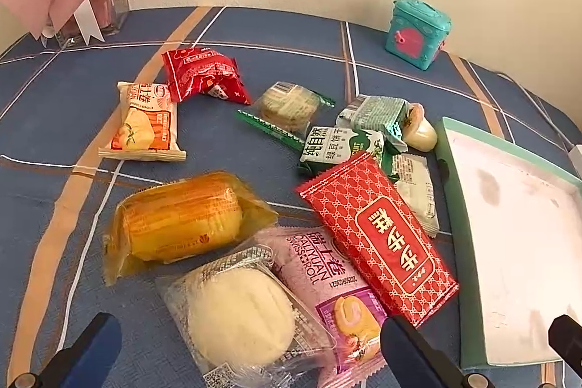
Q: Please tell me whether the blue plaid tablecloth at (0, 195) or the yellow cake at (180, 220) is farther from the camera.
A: That's the blue plaid tablecloth.
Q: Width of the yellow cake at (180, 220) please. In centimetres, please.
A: Maybe 4.5 cm.
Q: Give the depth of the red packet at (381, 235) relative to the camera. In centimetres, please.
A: Roughly 17.0 cm.
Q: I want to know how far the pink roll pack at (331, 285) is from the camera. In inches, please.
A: I'd estimate 6.3 in.
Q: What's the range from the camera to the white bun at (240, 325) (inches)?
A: The white bun at (240, 325) sits about 5.8 in away.
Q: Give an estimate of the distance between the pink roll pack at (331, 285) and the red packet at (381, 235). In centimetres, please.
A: My estimate is 4.4 cm.
